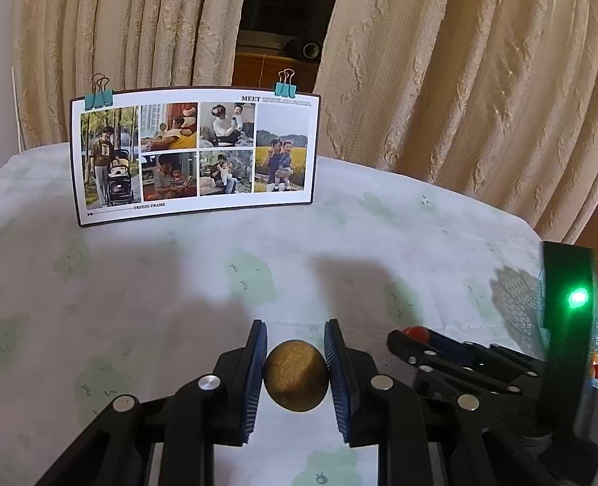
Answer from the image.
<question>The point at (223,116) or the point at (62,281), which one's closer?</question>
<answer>The point at (62,281).</answer>
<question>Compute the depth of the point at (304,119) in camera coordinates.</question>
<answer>About 330 millimetres.</answer>
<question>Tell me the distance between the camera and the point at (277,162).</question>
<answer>About 337 millimetres.</answer>
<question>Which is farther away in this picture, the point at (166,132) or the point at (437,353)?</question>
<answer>The point at (166,132).</answer>
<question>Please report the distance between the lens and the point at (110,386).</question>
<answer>About 147 millimetres.</answer>
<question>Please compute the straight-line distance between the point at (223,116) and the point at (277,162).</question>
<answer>About 87 millimetres.</answer>
